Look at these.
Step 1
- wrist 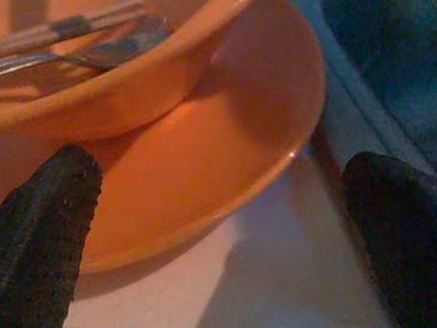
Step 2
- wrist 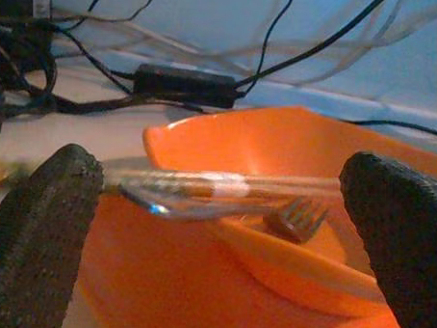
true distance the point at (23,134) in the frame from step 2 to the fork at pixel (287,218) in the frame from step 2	24.0 centimeters.
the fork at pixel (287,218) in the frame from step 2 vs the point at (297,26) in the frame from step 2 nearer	The fork at pixel (287,218) in the frame from step 2.
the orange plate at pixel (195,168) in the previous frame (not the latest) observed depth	14.0 centimeters.
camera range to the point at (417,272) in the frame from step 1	7.5 centimeters.
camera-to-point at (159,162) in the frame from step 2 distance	17.8 centimeters.
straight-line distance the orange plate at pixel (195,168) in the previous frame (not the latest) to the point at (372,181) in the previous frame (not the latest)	6.6 centimeters.
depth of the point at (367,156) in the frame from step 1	9.6 centimeters.
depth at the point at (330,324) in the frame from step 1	10.6 centimeters.
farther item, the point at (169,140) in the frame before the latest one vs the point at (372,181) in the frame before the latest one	The point at (169,140) in the frame before the latest one.
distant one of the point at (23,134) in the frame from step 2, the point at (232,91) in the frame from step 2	The point at (232,91) in the frame from step 2.
